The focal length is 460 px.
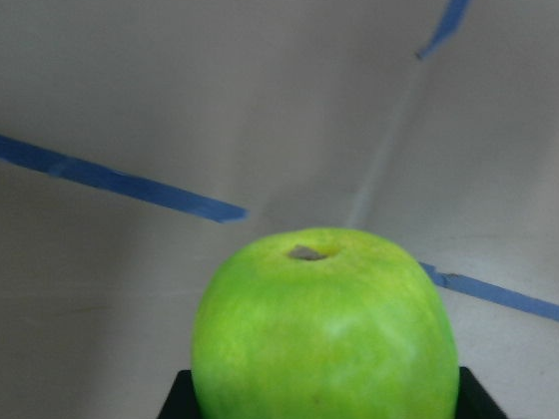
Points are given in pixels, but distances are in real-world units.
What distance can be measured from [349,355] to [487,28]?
0.571 ft

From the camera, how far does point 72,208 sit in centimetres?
20.0

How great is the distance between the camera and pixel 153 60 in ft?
0.63

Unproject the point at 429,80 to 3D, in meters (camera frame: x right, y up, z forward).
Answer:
(0.072, 0.062, 0.222)

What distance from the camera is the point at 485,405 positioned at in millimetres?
121

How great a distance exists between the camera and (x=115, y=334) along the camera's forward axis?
0.22 meters

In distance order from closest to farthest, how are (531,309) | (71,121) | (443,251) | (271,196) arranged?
(71,121)
(271,196)
(443,251)
(531,309)

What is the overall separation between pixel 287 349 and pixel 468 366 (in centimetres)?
18.3

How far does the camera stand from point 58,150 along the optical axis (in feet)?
0.63

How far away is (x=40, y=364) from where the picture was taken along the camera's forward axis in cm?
21.5

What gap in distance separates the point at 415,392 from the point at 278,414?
0.133 ft

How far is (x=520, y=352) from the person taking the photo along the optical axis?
0.28 metres

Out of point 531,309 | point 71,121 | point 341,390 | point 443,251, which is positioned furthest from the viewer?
point 531,309

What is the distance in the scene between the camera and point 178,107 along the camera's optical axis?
7.84 inches

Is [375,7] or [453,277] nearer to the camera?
[375,7]

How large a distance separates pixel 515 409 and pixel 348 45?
0.25 metres

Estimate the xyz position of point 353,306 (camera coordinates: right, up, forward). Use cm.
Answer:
(2.4, -3.1, 14.7)

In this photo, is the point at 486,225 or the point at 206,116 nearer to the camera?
the point at 206,116

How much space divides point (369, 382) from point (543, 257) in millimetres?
185

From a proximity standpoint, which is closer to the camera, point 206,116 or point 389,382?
point 389,382

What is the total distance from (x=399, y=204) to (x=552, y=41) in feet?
0.36

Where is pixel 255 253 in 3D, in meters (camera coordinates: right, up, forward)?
(-0.010, -0.019, 0.194)

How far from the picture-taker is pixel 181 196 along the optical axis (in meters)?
0.21
